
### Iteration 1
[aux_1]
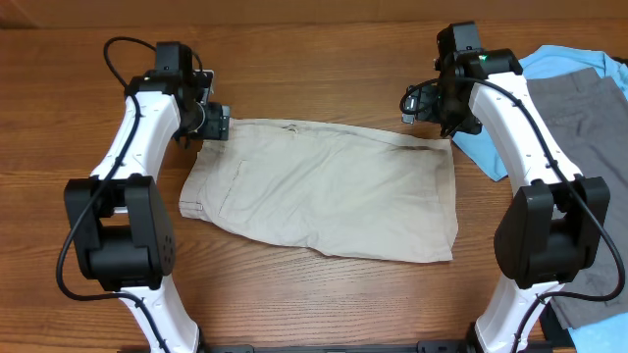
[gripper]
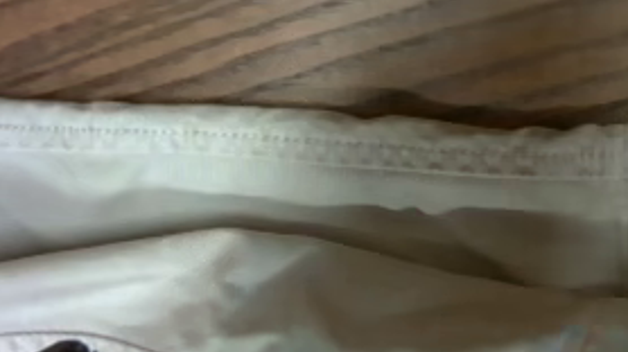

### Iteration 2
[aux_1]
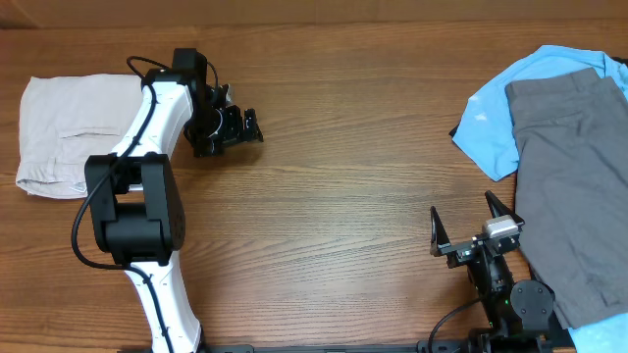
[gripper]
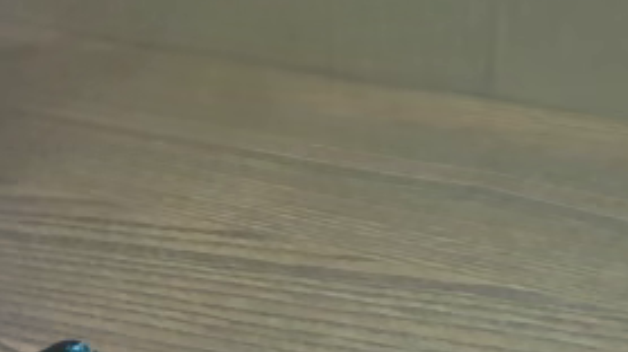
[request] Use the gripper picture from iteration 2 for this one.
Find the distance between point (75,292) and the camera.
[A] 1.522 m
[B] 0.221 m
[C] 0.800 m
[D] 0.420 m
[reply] D
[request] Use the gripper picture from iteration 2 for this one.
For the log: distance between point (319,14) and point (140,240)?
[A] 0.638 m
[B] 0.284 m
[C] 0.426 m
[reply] B
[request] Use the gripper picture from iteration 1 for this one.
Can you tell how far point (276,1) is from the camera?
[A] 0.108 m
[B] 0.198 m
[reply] B
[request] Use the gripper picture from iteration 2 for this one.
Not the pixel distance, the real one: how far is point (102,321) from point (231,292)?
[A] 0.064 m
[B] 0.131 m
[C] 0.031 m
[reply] A
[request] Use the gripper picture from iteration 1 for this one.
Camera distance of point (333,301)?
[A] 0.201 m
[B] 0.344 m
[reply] A
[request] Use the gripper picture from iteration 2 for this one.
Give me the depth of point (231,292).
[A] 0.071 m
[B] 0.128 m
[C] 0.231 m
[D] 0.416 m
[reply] D
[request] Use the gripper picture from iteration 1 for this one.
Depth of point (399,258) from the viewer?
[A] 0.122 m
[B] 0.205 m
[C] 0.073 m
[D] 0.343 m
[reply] B
